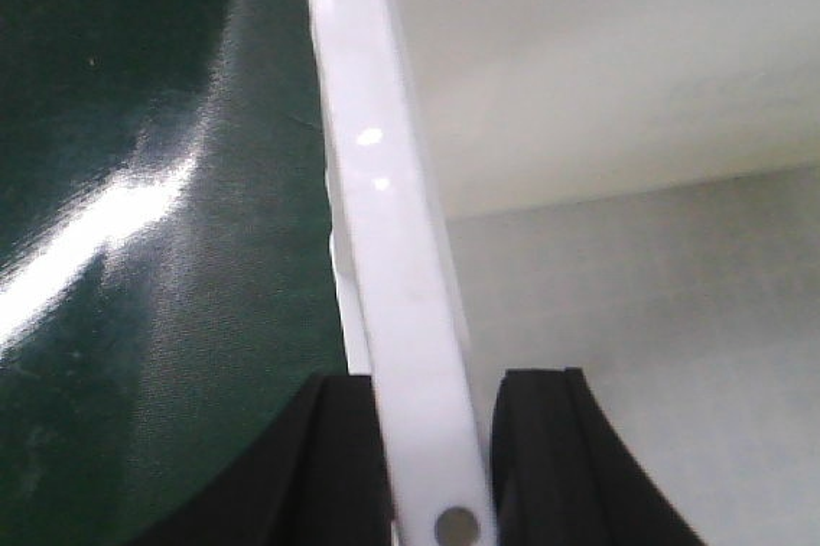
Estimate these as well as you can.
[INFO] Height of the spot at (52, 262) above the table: 0.0 cm
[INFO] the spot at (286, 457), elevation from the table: 23.7 cm
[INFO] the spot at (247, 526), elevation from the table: 24.9 cm
